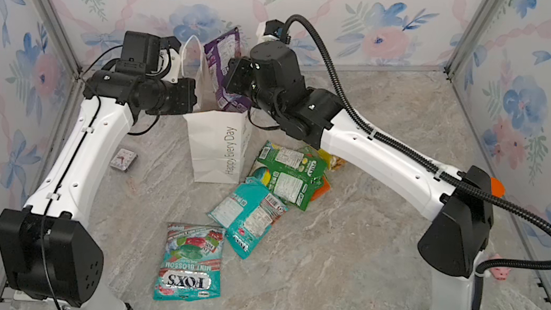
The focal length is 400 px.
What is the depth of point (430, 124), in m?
1.10
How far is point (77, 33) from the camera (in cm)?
116.2
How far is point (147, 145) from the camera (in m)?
1.05
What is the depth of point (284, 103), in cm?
60.6
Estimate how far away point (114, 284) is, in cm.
83.2
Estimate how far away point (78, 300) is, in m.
0.46
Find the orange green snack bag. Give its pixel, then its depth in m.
(326, 187), 0.960 m
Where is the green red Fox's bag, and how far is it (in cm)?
(191, 267), 83.1 cm
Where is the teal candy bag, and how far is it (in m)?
(251, 212), 0.896 m
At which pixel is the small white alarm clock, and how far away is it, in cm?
(125, 158), 99.8 cm
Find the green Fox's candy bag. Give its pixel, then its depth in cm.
(294, 174), 94.6 cm
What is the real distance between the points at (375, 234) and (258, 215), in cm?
27.0
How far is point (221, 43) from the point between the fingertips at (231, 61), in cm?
6.1
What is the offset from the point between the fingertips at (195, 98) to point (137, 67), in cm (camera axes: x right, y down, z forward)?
-6.6, -4.4, -20.6
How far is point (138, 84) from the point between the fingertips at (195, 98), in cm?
25.6
